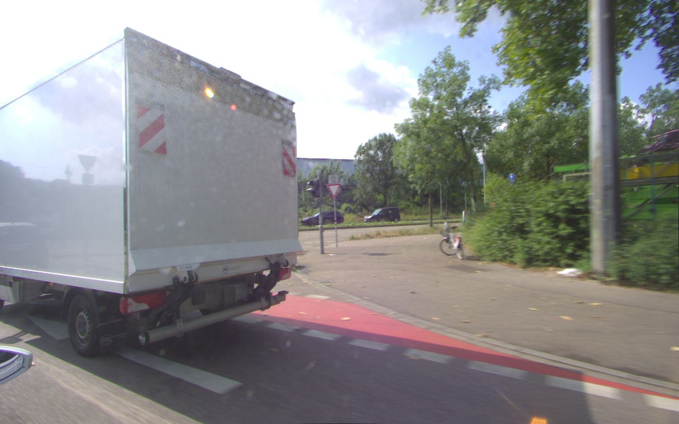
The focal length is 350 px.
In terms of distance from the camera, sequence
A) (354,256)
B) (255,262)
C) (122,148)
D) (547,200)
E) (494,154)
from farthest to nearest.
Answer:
(494,154) → (354,256) → (547,200) → (255,262) → (122,148)

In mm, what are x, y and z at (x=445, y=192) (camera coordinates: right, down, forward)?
(17235, -4160, 56806)

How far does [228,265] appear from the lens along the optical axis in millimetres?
4428

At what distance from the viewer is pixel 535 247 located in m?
8.07

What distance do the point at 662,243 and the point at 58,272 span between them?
29.1 ft

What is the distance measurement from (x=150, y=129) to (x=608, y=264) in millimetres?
7568

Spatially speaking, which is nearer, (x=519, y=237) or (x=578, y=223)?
(x=578, y=223)

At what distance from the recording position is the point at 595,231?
668 centimetres

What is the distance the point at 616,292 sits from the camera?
19.1 ft

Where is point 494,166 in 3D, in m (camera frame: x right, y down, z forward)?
(10.63, -3.40, 23.86)

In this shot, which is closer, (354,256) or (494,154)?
(354,256)

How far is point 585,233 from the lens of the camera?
6720 mm

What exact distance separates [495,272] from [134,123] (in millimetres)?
7637

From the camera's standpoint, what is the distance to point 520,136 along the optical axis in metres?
21.2

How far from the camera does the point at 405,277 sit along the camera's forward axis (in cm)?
816

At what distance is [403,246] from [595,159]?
9248mm

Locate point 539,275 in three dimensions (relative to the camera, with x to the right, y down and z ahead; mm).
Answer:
(4276, 1180, 7445)

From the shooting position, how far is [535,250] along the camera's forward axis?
805cm

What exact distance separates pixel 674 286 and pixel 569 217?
259 centimetres

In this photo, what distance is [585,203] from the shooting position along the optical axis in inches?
264

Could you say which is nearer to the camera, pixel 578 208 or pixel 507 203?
pixel 578 208

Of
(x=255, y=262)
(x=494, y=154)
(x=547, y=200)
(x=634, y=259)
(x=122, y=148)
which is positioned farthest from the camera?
(x=494, y=154)

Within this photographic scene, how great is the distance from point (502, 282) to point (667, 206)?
9375 millimetres
